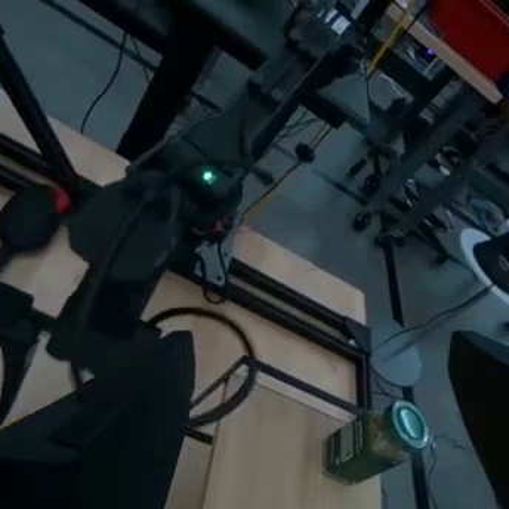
[INFO] alignment offset from the tool axis to the green-lidded jar: right: 8.3 cm, then down: 23.7 cm
